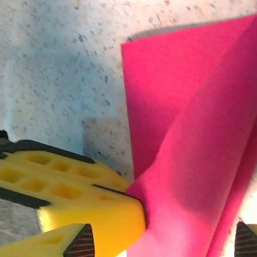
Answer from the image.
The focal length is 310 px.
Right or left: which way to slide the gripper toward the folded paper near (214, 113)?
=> right
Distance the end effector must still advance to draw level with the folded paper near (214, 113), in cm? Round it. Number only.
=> 2
